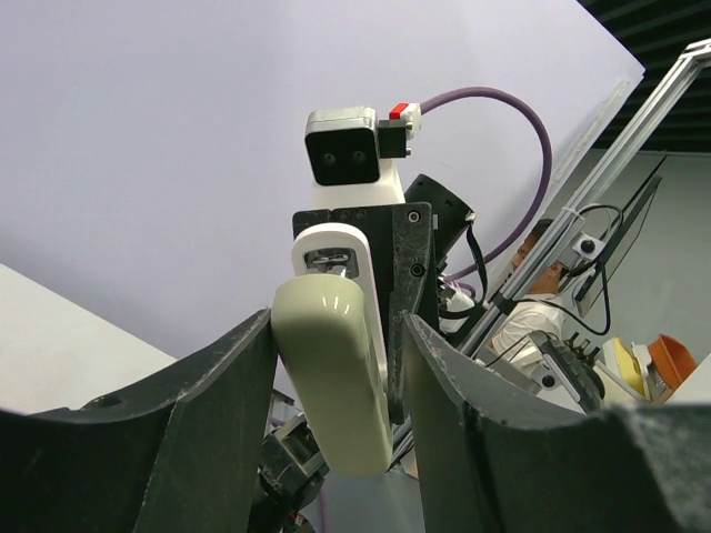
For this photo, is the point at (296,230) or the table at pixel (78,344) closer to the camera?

the point at (296,230)

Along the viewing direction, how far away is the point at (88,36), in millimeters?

660 mm

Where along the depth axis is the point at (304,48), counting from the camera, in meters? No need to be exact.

0.70 m

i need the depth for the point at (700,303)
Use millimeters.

2618 mm

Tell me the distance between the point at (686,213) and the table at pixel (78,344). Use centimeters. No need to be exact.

365 cm

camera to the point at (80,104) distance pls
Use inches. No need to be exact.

27 in

